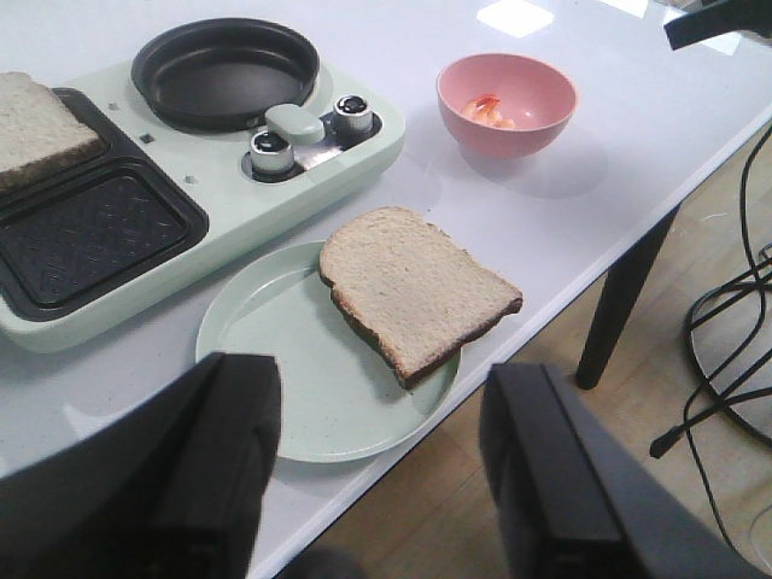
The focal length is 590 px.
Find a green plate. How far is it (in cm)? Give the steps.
Position in the image: (346, 410)
Edges: (224, 287), (408, 437)
Span in pixels = √((408 - 224)² + (437 - 287)²) = 237 px
True span ≈ 17.6 cm
Distance = focal length × true span / span in pixels = 590 × 17.6 / 237 = 43.8 cm
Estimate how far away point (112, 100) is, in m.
0.531
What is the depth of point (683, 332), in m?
1.418
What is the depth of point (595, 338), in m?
1.194
